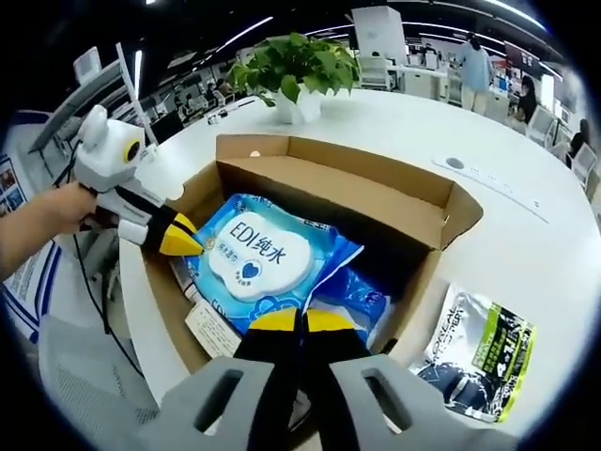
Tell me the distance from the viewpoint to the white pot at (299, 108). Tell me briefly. Its depth is about 0.513m.
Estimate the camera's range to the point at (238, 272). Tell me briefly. 0.152m or so.
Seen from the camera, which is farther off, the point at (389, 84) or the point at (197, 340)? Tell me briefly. Probably the point at (389, 84).
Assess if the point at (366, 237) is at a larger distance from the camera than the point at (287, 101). No
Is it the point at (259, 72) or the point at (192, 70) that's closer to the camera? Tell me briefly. The point at (259, 72) is closest.
